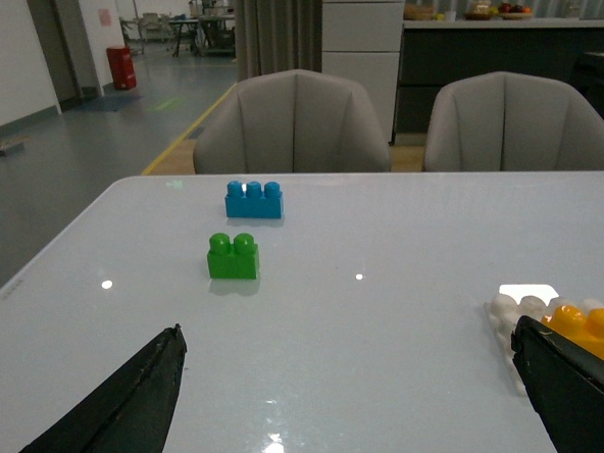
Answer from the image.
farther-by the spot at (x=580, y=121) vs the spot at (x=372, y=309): 18.9 inches
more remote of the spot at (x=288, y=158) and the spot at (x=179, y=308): the spot at (x=288, y=158)
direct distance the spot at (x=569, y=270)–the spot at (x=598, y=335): 8.0 inches
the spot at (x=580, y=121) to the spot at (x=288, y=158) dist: 27.8 inches
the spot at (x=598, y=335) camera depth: 14.9 inches
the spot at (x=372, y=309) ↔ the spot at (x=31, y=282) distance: 18.6 inches
